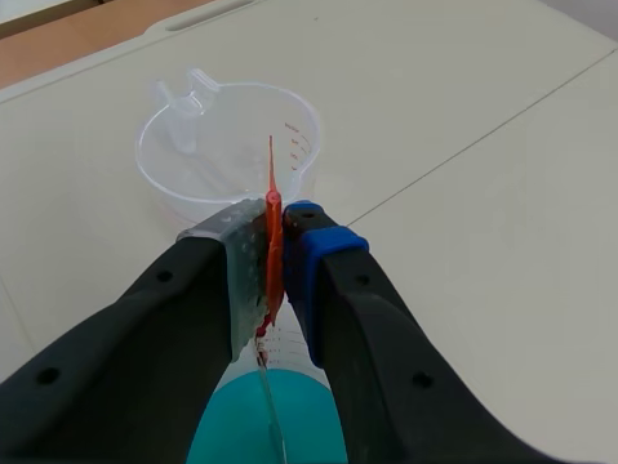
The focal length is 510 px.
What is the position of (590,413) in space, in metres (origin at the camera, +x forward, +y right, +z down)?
(0.264, 0.149, 0.096)

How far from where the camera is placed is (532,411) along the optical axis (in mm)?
265

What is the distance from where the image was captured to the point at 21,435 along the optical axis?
0.186 ft

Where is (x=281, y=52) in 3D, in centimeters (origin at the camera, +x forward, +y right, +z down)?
(43.9, -2.4, -15.9)

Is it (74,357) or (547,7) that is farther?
(547,7)

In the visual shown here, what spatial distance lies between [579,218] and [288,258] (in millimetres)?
288

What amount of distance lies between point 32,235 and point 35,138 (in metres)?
0.09

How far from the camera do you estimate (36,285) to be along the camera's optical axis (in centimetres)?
30.7

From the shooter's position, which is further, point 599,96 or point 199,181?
point 599,96

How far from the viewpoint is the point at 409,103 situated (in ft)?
1.32

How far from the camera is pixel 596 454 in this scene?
0.830 ft

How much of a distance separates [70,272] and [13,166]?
107 mm

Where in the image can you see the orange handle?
(272, 181)

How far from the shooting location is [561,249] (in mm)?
322

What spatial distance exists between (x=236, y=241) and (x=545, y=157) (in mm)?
328

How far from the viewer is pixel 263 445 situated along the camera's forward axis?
23.6cm

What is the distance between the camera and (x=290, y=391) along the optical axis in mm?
241

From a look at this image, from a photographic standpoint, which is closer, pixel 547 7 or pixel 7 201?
pixel 7 201
